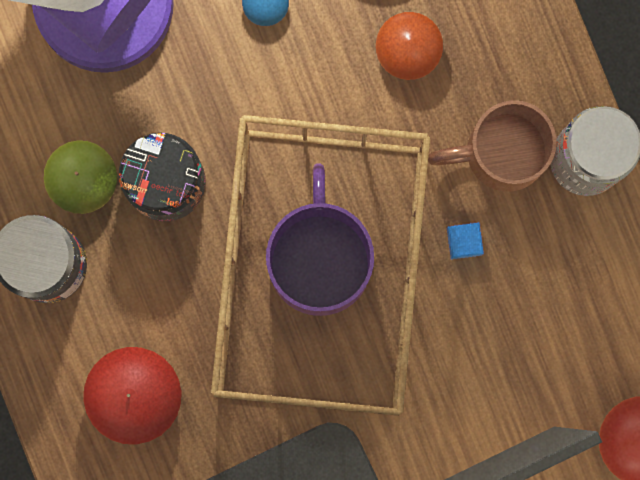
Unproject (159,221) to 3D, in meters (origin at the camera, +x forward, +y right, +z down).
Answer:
(2.139, -0.136, -0.016)

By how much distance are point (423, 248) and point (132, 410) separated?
286 mm

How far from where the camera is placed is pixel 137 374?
81.07 inches

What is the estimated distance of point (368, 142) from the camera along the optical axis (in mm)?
2138

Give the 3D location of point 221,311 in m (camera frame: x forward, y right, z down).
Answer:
(2.014, -0.078, 0.057)

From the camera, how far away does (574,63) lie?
214.8 centimetres

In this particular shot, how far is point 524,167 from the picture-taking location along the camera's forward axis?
2.138 m

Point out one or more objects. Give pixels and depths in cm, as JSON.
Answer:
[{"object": "jar", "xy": [596, 151], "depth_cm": 200.0}, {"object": "mug", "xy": [320, 255], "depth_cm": 213.3}]

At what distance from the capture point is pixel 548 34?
84.61 inches

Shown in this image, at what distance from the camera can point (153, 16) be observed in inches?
83.25

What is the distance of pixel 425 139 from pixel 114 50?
11.11 inches

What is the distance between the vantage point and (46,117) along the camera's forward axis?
2144 mm

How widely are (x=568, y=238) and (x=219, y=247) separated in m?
0.295

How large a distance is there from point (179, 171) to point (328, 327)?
0.199 metres

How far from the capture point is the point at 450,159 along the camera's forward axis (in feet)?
6.818
